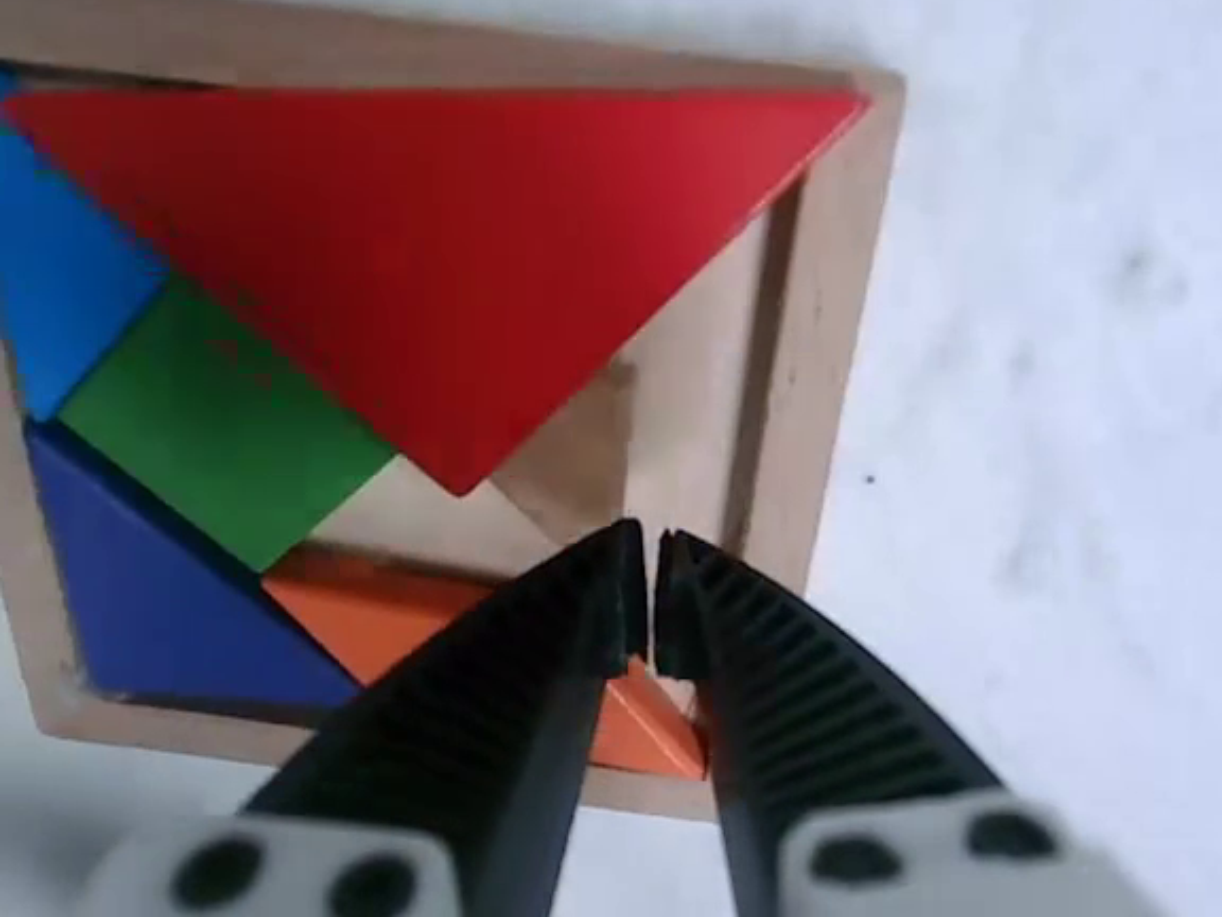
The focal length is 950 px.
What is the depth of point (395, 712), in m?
0.090
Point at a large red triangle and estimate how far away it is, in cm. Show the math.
Pixel: (450, 253)
Edges: (433, 92), (433, 476)
Size in pixels = 476 - 92 = 384 px
True size: about 4.8 cm
Depth = focal length * true size / size in pixels = 950 * 4.8 / 384 = 11.9 cm
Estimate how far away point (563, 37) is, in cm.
10.7
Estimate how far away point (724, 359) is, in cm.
12.8
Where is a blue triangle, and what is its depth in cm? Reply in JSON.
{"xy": [172, 620], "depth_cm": 14.4}
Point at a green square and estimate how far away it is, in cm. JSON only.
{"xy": [191, 406], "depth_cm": 12.5}
